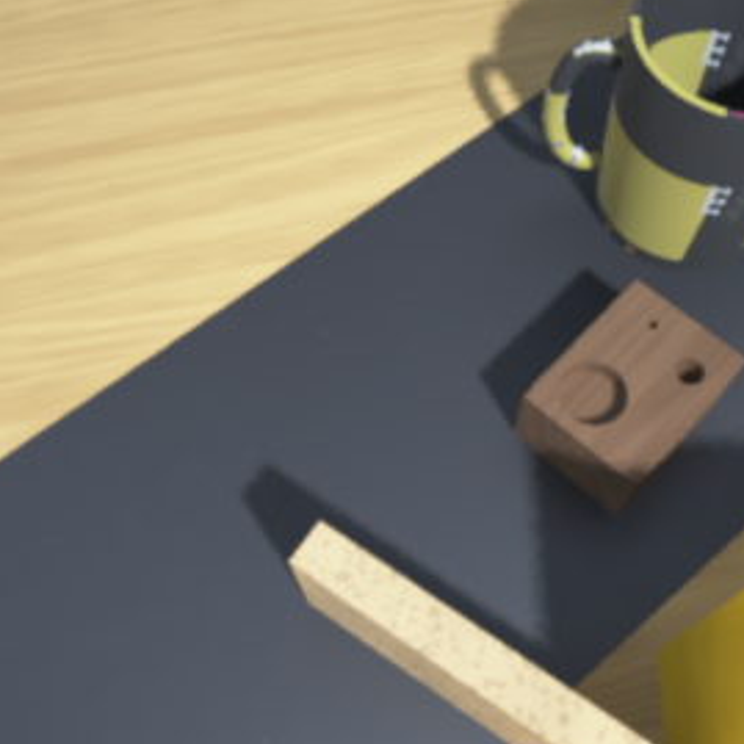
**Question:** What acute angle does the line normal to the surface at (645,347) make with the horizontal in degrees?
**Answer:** 90 degrees

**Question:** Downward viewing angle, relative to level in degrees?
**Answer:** 64 degrees

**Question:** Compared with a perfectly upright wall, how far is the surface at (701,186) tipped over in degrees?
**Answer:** 3 degrees

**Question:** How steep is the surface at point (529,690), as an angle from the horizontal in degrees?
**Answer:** 0 degrees

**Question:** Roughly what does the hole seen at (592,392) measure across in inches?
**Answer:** 1 inch

